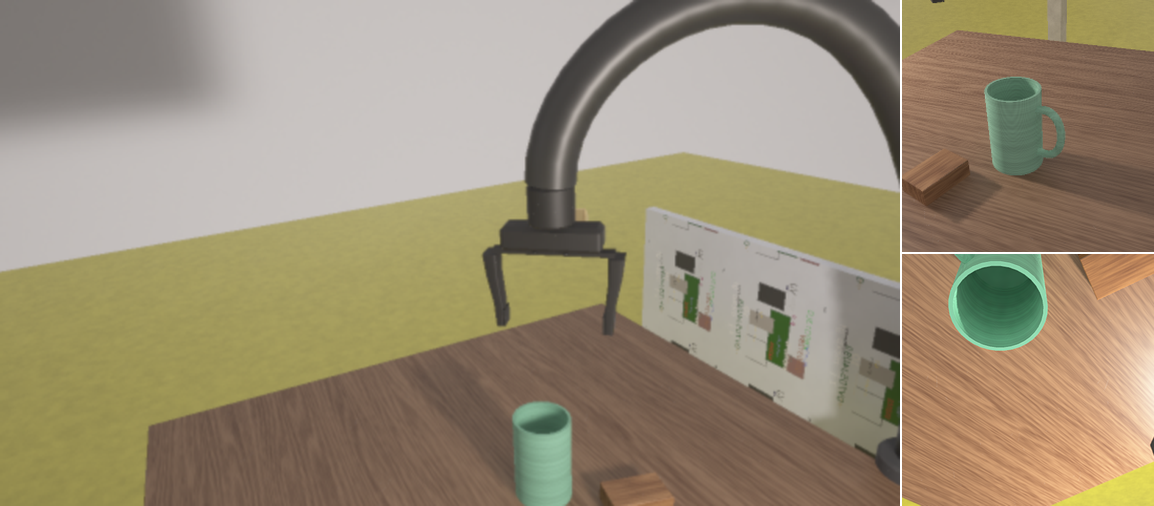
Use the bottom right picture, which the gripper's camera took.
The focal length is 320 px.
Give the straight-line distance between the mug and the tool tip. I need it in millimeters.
198 millimetres
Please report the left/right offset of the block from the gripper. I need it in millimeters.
right 89 millimetres
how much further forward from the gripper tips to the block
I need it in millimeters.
199 millimetres
